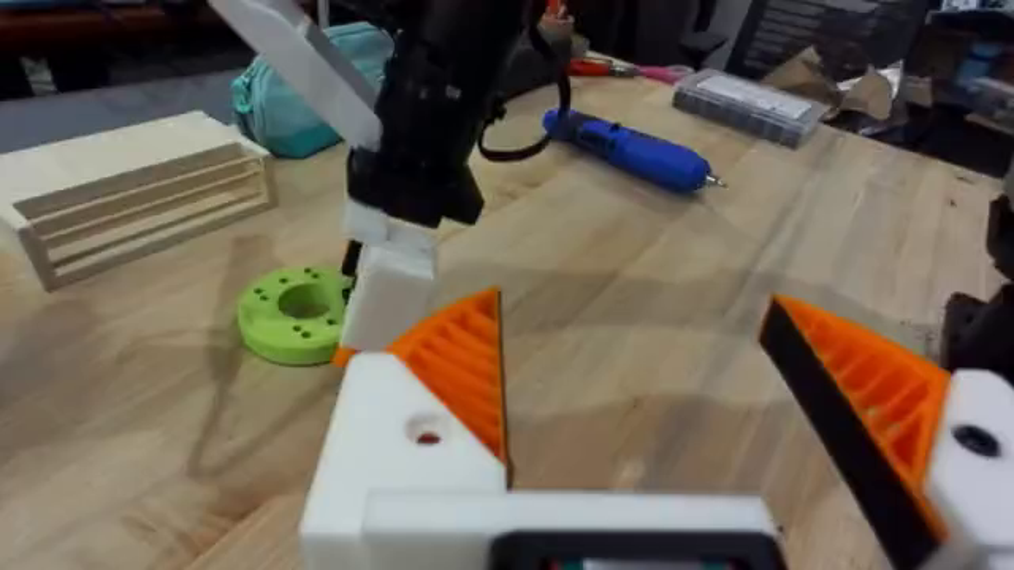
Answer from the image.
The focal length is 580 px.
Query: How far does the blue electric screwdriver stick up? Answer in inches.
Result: 1.6 inches.
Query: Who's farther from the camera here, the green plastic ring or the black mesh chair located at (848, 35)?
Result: The black mesh chair.
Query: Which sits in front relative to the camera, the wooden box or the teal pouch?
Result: The wooden box.
